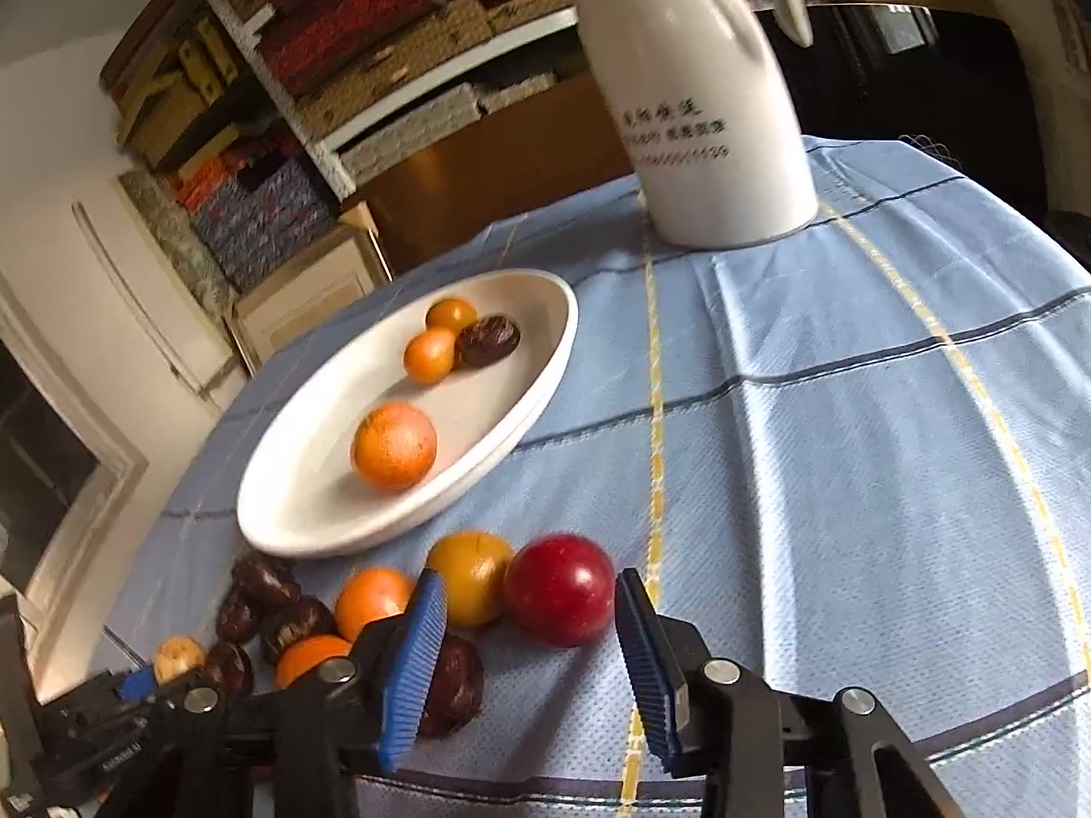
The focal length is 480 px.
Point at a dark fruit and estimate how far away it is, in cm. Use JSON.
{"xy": [457, 685], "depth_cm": 14.6}
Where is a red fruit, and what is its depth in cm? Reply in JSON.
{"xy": [560, 581], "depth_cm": 14.1}
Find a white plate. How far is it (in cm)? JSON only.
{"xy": [303, 501], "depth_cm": 29.1}
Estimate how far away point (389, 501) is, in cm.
25.1
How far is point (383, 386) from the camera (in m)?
0.361
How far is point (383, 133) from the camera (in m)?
0.970
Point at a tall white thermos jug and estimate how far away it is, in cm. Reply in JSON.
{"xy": [672, 100], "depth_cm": 23.0}
